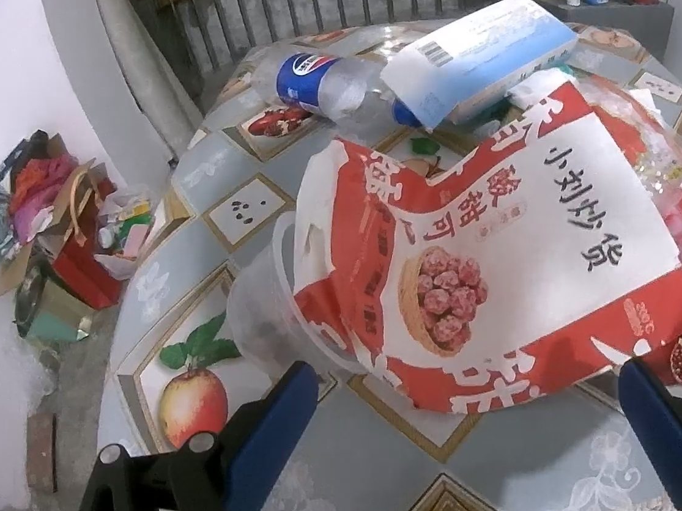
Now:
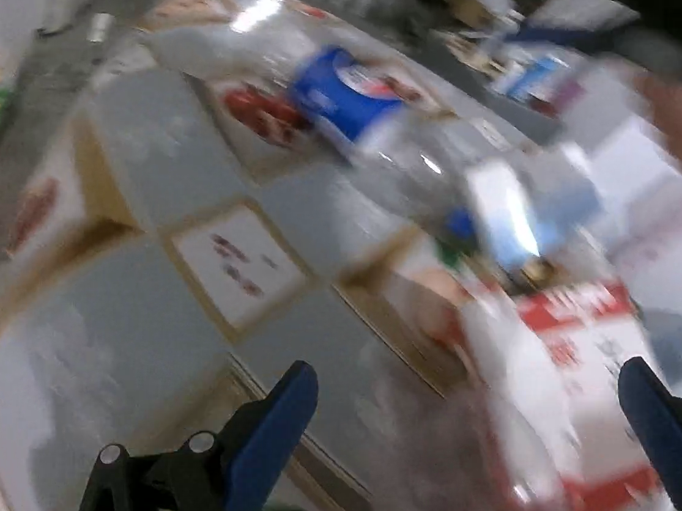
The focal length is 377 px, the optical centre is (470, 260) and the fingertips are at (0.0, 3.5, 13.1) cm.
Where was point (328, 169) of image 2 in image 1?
[319, 131]
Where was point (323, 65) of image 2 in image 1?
[286, 70]
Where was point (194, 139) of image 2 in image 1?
[226, 159]
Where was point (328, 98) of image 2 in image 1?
[292, 89]
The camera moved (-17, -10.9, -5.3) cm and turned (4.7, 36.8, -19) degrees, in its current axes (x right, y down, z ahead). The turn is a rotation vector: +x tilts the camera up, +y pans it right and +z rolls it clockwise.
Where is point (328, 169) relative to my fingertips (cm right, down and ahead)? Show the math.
Match in image 1: (319, 131)
Lens distortion: noticeable, but triangulation still works here
Corrected for the turn = (319, 131) rotated by (-4.7, -36.8, 19) degrees = (-12, -28)
Parallax in x = -12 - 328 = -340 px
Pixels from centre = -12 - 470 = -482 px
Depth = (focal length * move right - pixels from centre * move ahead) / parallax = (377 * (-17) - (-482) * (-5.3)) / (-340) = (-6409 - 2554.6) / (-340) = -8963.6 / (-340) = 26.4 cm
Right of the camera ≈ -10.7 cm
Down from the camera ≈ -6.9 cm
From the fingertips = (right, down, depth) - fingertips = (-10.7, -6.9, 26.4) - (0.0, 3.5, 13.1) = (-10.7, -10.4, 13.3) cm
Would closing now pinch that exact spot? no
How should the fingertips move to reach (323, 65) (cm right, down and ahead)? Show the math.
Match in image 1: (286, 70)
Lens distortion: too large to triangulate
Estimated depth ≈ 22.7 cm
Right of the camera ≈ -10.4 cm
Down from the camera ≈ -13.8 cm
From the fingertips = (right, down, depth) - fingertips = (-10.4, -13.8, 22.7) - (0.0, 3.5, 13.1) = (-10.4, -17.3, 9.6) cm
Would closing now pinch that exact spot? no
